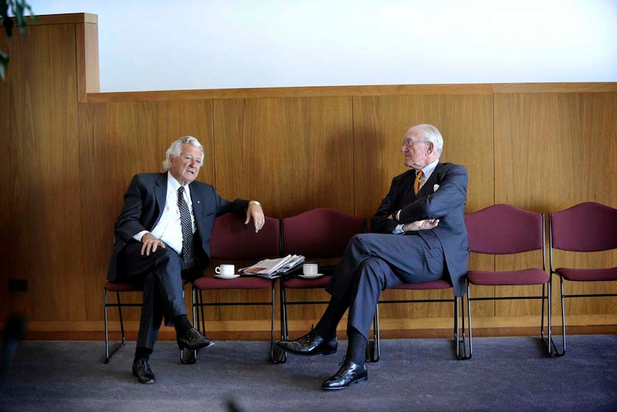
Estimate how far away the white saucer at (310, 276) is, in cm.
429.3
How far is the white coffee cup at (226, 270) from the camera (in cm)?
430.9
